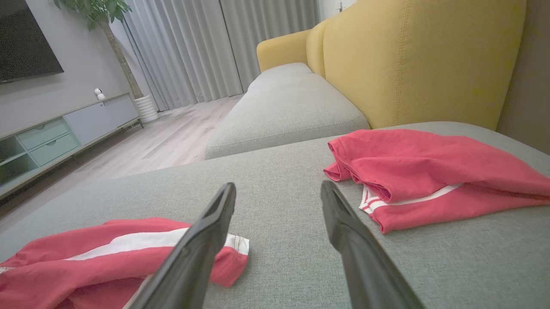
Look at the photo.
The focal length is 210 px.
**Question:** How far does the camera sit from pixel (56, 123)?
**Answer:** ~1.85 metres

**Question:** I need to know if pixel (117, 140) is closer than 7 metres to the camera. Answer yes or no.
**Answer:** yes

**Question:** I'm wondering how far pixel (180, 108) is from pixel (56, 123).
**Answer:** ~2.13 metres

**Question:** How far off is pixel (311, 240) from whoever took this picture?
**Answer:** ~0.23 metres

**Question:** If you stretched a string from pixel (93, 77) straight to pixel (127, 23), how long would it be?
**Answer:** ~1.31 metres

